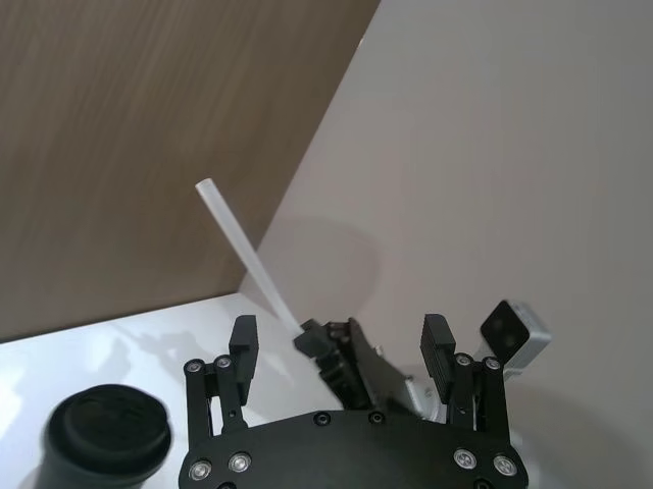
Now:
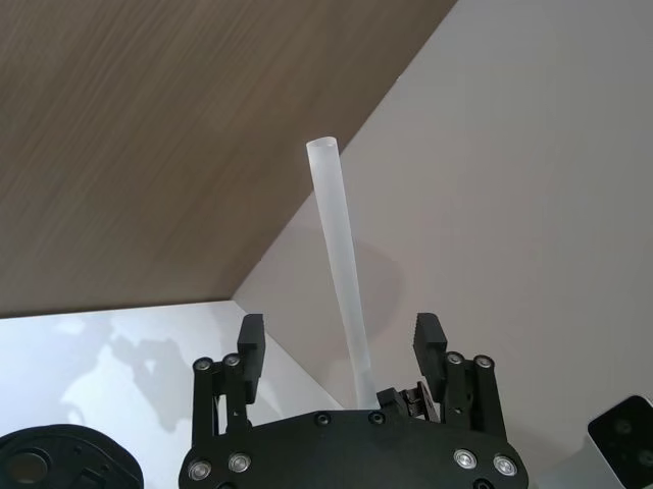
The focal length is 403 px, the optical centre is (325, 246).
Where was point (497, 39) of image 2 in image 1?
[426, 19]
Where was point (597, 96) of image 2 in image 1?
[519, 56]
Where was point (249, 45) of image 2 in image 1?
[199, 80]
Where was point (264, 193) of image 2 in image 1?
[244, 194]
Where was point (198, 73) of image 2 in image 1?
[162, 112]
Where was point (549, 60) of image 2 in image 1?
[473, 31]
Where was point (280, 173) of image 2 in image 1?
[254, 175]
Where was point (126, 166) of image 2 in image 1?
[120, 196]
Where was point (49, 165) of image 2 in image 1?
[62, 207]
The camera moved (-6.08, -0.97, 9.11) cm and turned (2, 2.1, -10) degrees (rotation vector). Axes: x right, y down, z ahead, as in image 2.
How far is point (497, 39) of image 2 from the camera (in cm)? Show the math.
Same point in image 1: (426, 19)
Lens distortion: small
Corrected for the turn = (426, 19) rotated by (-2, -2.1, 10) degrees = (444, 58)
Parallax in x = 444 - 497 = -53 px
Pixels from centre = 444 - 325 = 119 px
Depth = (focal length × move right - pixels from centre × move ahead) / parallax = (403 × (-6.08) - 119 × 9.11) / (-53) = (-2450.24 - 1084.09) / (-53) = -3534.33 / (-53) = 66.7 cm
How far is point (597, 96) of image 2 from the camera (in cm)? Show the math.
Same point in image 1: (519, 56)
Lens distortion: small
Corrected for the turn = (519, 56) rotated by (-2, -2.1, 10) degrees = (526, 110)
Parallax in x = 526 - 597 = -71 px
Pixels from centre = 526 - 325 = 201 px
Depth = (focal length × move right - pixels from centre × move ahead) / parallax = (403 × (-6.08) - 201 × 9.11) / (-71) = (-2450.24 - 1831.11) / (-71) = -4281.35 / (-71) = 60.3 cm
